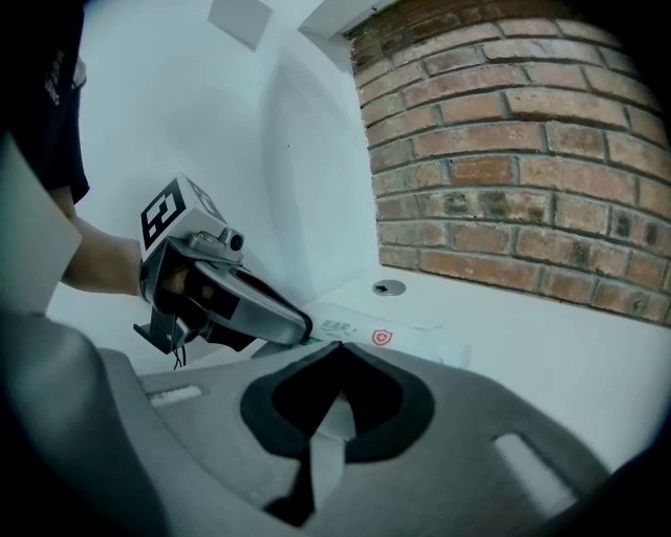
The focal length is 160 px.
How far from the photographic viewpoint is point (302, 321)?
11.6cm

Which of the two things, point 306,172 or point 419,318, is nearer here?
point 419,318

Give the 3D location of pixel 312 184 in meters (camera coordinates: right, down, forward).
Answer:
(-0.047, -0.157, 0.282)

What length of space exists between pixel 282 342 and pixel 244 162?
0.272 m

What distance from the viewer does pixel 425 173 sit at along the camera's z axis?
0.264 meters

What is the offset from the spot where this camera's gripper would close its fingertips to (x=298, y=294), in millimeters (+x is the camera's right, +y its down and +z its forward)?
(-70, 2, 197)

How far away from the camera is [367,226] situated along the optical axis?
15.00 inches

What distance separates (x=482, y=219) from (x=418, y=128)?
0.701 feet

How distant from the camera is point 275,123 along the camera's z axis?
0.216 metres

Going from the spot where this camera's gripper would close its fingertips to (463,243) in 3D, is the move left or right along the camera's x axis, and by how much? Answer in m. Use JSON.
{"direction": "right", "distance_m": 0.247}

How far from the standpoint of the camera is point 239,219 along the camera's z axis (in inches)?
8.92

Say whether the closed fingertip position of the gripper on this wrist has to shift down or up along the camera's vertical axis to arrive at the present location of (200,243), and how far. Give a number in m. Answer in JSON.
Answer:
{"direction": "up", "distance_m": 0.072}

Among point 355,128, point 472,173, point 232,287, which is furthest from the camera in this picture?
point 355,128

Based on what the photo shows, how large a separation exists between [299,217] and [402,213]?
0.223 meters

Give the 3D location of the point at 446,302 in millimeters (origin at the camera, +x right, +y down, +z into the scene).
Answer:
(180, 61, 230)

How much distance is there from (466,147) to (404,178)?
137 mm

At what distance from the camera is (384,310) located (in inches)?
9.64

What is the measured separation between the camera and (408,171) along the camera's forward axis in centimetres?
28.7

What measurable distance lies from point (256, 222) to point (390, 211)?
0.287 metres

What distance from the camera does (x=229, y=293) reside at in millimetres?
98

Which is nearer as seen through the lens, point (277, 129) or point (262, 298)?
point (262, 298)

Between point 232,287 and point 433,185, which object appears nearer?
point 232,287

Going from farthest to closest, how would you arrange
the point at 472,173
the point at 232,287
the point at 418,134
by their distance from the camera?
the point at 418,134 > the point at 472,173 > the point at 232,287

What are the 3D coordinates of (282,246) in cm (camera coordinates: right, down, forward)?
(-9.8, -3.4, 27.3)

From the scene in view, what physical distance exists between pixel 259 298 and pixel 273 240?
0.176 metres

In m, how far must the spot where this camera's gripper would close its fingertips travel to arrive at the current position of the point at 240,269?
0.123

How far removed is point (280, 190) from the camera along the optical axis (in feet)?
0.827
